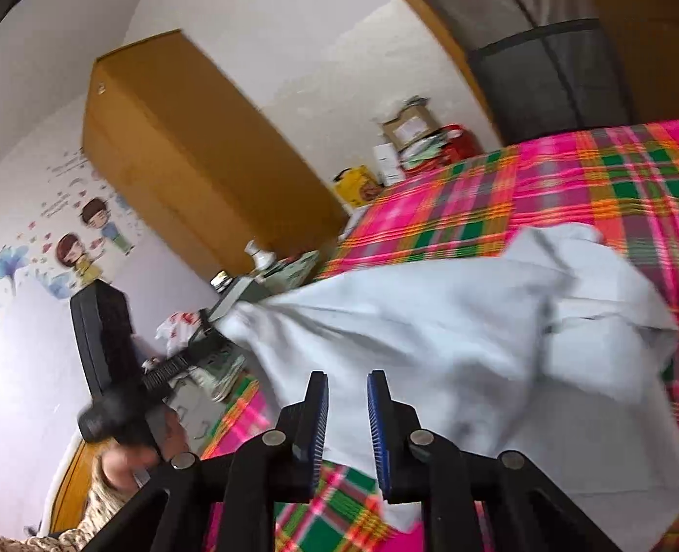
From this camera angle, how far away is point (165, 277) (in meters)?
1.67

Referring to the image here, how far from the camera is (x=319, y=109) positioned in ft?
4.23

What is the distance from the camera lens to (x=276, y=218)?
1.34 m

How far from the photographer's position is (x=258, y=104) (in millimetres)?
1368

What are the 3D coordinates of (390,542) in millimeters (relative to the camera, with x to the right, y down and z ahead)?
(32, 170, 133)

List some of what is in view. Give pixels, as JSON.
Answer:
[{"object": "white garment", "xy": [474, 330]}]

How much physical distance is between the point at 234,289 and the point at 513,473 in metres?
0.99

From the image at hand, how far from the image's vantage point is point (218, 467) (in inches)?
2.52

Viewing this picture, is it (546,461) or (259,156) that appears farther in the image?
(259,156)

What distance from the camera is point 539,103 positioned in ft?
1.76

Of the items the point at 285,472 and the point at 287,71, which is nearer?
the point at 285,472

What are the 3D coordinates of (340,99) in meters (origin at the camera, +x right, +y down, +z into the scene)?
(-0.001, -0.815, 1.210)

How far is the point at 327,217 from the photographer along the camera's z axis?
157.8cm

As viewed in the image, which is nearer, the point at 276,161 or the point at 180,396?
the point at 180,396

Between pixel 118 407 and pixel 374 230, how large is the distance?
0.45m

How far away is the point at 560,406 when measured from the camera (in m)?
0.13

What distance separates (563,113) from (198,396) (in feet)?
5.39

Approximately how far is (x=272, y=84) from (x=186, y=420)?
1628 mm
